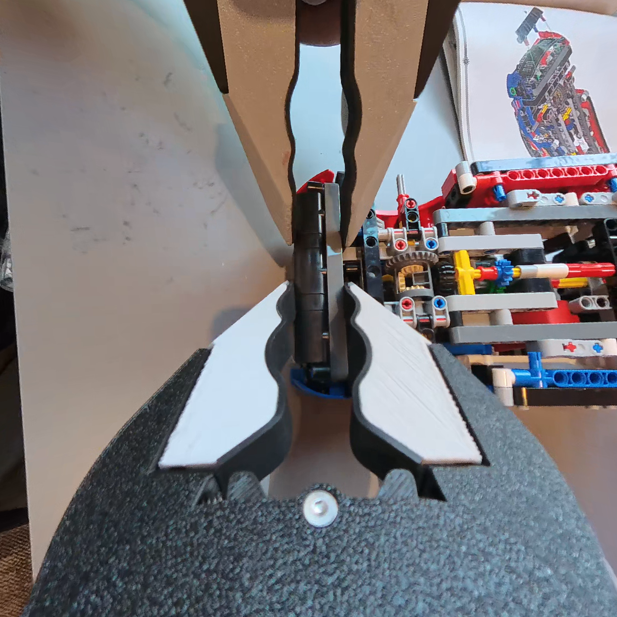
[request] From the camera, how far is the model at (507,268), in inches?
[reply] 5.7 inches
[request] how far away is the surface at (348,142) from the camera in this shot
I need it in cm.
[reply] 12.5 centimetres
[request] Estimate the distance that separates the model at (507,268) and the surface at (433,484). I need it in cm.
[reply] 12.5 centimetres
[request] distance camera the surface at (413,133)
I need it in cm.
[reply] 24.5 centimetres
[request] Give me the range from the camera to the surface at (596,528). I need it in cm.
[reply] 18.1 centimetres
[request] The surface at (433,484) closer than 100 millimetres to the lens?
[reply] yes
